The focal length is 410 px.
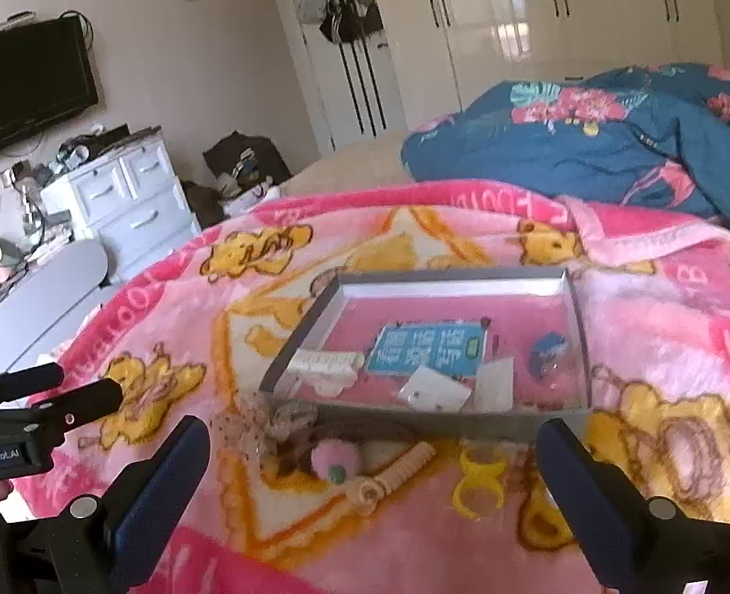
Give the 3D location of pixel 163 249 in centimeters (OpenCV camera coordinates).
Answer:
(-85.6, -20.5, 156.8)

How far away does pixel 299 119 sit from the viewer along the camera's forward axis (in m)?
3.261

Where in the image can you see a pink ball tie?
(335,461)

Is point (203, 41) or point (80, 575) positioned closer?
point (80, 575)

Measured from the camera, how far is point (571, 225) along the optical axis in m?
0.547

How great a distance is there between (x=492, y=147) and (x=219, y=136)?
2.190 metres

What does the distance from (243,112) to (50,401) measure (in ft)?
9.369

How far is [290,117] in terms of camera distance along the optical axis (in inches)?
123.14

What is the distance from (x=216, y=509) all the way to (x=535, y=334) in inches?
14.13

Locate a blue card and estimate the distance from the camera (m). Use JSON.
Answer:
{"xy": [429, 350], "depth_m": 0.424}

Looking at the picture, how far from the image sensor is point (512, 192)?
60.9 cm

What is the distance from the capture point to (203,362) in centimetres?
50.3

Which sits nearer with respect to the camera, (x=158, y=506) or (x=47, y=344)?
(x=158, y=506)

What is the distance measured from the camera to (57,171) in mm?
1238

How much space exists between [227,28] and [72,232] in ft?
6.452

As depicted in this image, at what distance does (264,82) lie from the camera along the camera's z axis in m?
2.747

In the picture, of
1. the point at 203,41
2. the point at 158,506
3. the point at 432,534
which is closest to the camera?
the point at 158,506

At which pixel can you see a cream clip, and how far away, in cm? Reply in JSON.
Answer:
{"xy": [395, 472], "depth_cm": 28.9}

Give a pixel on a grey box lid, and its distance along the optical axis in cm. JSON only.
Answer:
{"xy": [577, 338], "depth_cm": 36.1}

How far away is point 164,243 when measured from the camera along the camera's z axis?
157.2cm

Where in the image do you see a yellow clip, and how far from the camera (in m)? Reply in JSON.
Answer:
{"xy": [477, 480], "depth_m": 0.268}

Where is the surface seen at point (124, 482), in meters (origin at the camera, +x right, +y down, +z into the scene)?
(-0.056, 0.042, 0.074)

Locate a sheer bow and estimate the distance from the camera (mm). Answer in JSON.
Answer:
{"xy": [250, 423], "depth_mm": 357}
